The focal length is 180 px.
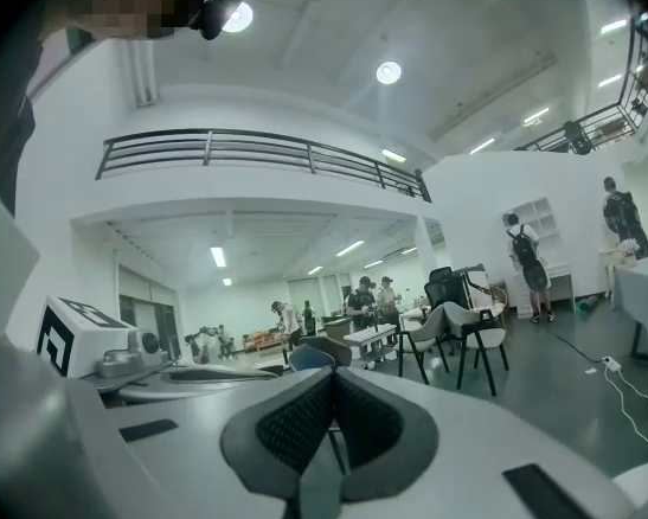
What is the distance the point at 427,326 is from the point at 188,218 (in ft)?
11.288

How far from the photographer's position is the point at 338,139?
3688 mm

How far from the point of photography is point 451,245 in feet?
12.011

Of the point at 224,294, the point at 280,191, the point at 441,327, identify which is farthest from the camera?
the point at 224,294

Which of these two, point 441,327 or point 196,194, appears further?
point 196,194

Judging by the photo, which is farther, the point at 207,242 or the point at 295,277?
the point at 295,277

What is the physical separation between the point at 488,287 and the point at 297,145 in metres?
3.973

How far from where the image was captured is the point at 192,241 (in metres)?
3.043

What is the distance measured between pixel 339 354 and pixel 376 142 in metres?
5.170

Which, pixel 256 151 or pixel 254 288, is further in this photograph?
pixel 254 288

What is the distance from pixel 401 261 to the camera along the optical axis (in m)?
6.551

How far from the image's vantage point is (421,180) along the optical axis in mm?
4310

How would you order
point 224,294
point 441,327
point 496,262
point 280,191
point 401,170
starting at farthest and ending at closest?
point 224,294, point 401,170, point 496,262, point 280,191, point 441,327

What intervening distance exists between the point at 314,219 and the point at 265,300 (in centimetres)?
403.4

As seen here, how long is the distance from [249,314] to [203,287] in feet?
6.049

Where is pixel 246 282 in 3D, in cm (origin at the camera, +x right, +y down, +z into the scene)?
(-275.1, 78.7, 609.5)

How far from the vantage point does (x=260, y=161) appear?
2482mm

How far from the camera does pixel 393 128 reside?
4672mm

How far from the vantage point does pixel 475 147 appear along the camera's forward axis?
222.73 inches

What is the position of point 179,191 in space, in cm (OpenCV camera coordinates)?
(-163.7, -80.5, 170.4)

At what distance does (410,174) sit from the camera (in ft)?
13.993

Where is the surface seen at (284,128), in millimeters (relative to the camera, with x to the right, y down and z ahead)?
(-763, -2521, 3064)

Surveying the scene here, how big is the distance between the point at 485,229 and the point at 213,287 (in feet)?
25.356
